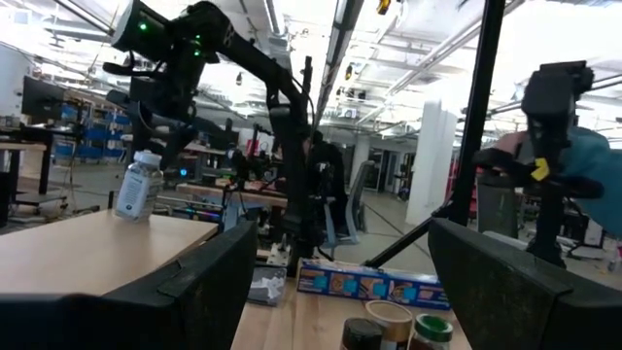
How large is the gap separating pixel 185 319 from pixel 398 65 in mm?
4948

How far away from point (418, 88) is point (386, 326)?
5.014 meters

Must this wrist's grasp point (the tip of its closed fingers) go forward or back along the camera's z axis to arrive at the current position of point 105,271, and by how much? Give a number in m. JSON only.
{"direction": "forward", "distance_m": 0.202}

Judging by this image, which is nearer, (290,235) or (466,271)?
(466,271)

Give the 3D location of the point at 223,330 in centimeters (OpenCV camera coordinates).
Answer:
(-2.2, 3.7, 7.7)

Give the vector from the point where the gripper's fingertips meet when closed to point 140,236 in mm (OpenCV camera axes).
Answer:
(-250, 62, 326)

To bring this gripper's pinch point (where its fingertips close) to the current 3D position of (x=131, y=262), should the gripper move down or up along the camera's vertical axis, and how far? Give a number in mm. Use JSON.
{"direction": "down", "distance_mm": 74}

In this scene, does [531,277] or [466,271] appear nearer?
[531,277]

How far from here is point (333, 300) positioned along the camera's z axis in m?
0.662

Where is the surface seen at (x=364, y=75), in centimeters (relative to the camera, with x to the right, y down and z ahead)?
(80.9, -160.5, 490.9)

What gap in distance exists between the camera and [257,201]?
2.313 metres

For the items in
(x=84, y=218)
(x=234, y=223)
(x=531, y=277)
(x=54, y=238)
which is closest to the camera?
(x=531, y=277)

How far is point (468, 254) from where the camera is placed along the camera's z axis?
82mm

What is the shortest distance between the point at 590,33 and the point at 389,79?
2366 mm

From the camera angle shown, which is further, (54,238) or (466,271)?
(54,238)

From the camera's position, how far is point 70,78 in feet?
15.081

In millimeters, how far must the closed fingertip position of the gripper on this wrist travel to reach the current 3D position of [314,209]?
655

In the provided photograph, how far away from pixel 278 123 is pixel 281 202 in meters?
1.647

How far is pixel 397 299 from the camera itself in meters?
0.691

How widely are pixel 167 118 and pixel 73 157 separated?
4.927 m

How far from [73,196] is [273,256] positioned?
4158 mm

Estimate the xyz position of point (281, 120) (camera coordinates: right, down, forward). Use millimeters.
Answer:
(-68, -124, 673)

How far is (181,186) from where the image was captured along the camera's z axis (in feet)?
7.896

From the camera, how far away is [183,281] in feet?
0.213

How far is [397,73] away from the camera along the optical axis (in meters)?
4.875

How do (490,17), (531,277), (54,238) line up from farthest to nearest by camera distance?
(490,17)
(54,238)
(531,277)

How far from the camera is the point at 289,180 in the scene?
0.721 metres
